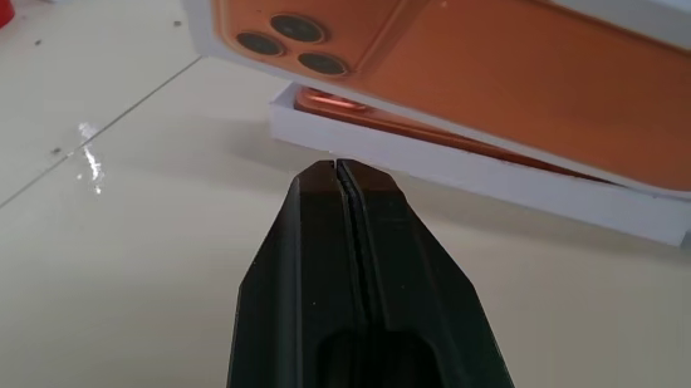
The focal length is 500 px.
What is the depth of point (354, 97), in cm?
18.1
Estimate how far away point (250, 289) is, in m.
0.067
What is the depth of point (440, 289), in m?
0.063
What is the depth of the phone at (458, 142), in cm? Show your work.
Actual span: about 12.5 cm
Edge pixels: (295, 96), (580, 177)
Span in the image = sqrt((580 - 295)^2 + (177 - 96)^2) = 296 px
Depth = focal length * actual span / span in the image = 500 * 12.5 / 296 = 21.1 cm
